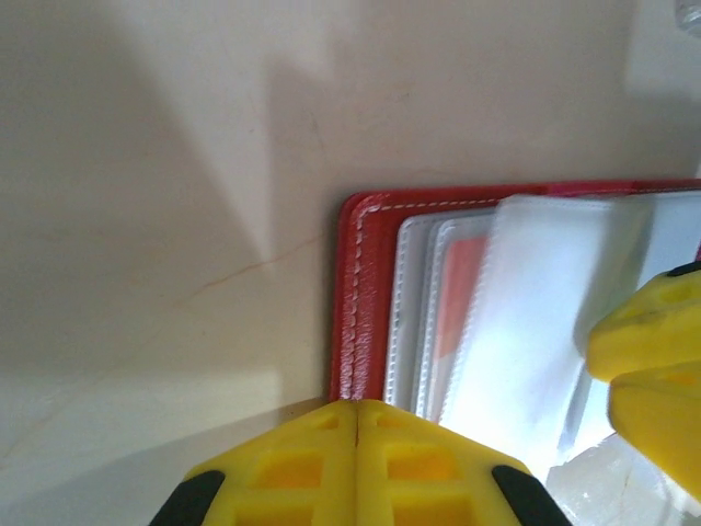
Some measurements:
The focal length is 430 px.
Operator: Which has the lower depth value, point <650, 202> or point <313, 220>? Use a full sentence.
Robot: Of point <650, 202> and point <313, 220>, the one in front from the camera's view is point <313, 220>.
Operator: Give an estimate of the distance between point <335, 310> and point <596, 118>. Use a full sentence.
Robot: As the crow flies, point <335, 310> to point <596, 118> is 3 in.
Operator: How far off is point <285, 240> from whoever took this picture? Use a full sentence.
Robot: The depth of point <285, 240> is 3 in.
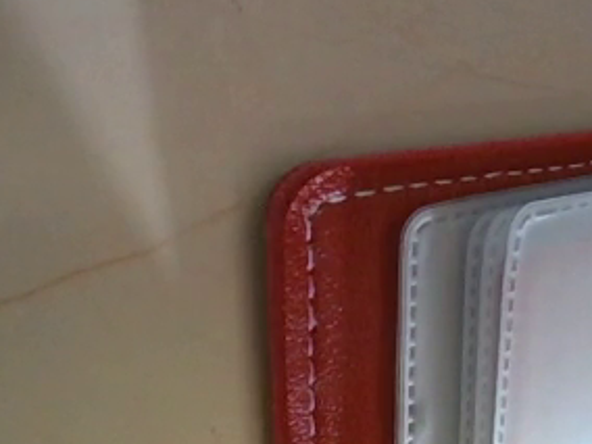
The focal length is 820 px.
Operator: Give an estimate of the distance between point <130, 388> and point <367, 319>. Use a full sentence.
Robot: As the crow flies, point <130, 388> to point <367, 319> is 1 in.
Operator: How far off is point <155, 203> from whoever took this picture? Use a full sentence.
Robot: The depth of point <155, 203> is 3 in.
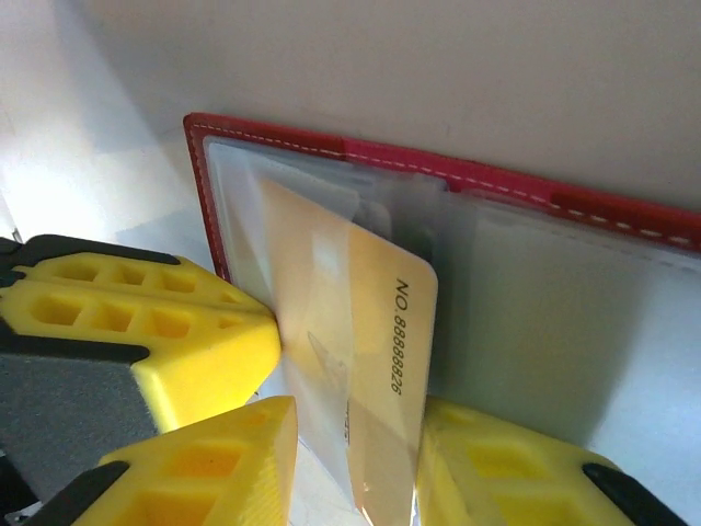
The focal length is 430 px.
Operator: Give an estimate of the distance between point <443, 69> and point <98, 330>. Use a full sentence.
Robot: As the crow flies, point <443, 69> to point <98, 330> is 3 in.
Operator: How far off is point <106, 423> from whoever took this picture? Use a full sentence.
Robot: The depth of point <106, 423> is 4 in.
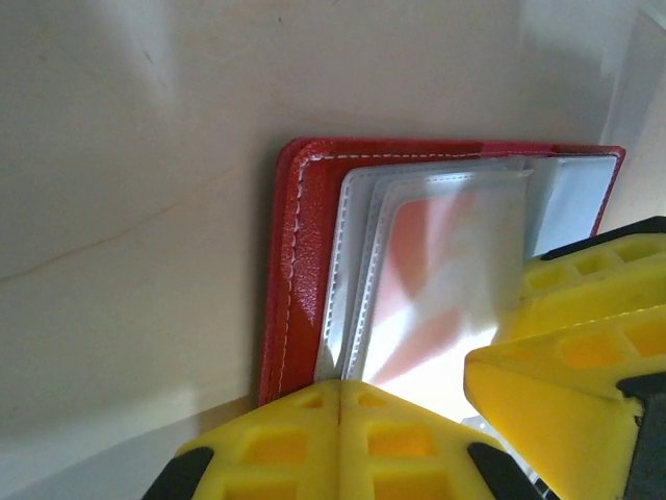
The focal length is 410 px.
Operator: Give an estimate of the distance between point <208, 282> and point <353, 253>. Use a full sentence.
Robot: As the crow flies, point <208, 282> to point <353, 253> is 1 in.
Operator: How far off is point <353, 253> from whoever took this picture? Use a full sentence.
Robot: The depth of point <353, 253> is 3 in.
